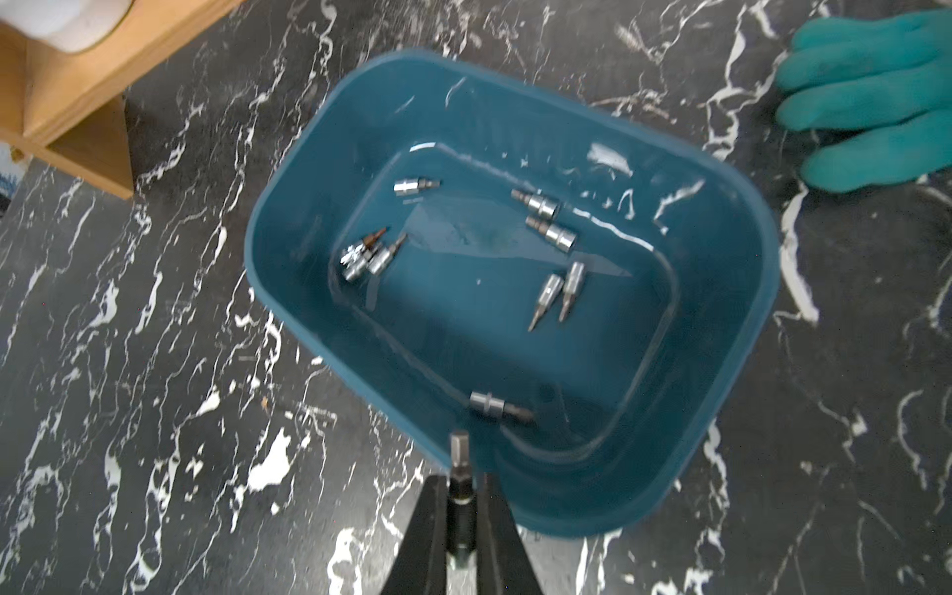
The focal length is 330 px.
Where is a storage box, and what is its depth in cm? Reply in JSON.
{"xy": [288, 247], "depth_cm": 21.8}
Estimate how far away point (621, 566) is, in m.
0.169
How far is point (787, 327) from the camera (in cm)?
17.5
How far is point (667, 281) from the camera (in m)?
0.190
